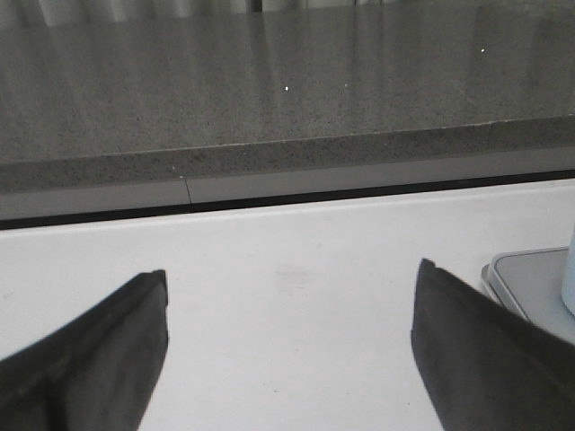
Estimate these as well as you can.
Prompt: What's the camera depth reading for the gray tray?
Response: approx. 39.7 cm

